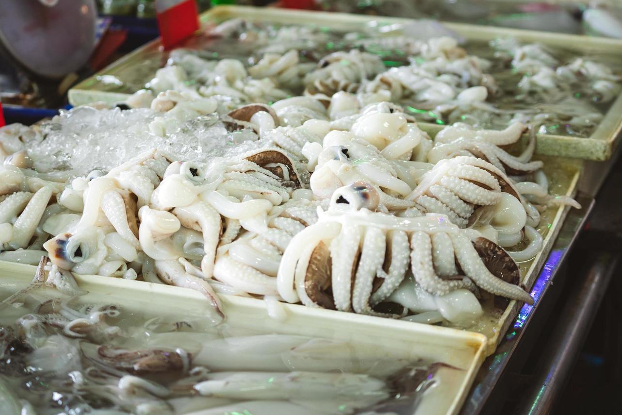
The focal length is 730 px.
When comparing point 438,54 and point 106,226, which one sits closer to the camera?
point 106,226

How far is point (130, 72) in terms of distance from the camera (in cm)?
358

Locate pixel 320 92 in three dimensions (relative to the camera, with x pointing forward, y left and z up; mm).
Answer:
(3207, -42, 506)

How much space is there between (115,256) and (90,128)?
0.72 meters

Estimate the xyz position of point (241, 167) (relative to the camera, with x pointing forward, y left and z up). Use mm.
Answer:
(2075, 198, 115)

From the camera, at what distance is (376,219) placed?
5.82 feet

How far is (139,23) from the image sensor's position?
15.2ft

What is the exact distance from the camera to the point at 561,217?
2312 millimetres

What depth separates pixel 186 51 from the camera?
3.80 meters

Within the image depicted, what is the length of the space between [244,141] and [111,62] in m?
2.18

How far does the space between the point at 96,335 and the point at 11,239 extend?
490 millimetres

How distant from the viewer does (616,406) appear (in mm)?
2847

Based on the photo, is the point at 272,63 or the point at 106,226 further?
the point at 272,63

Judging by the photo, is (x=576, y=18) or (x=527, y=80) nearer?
(x=527, y=80)

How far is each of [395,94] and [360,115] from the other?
770mm

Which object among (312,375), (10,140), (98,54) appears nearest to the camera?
(312,375)

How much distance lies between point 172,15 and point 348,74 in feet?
3.95

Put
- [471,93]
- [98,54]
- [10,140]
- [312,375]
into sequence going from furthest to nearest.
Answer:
[98,54] → [471,93] → [10,140] → [312,375]

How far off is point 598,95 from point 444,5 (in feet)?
7.27

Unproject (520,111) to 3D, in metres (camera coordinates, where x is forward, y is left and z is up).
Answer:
(3.01, -0.87, 0.40)

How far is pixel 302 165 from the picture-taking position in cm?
225

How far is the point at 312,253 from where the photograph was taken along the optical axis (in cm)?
177

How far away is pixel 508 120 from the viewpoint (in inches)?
115
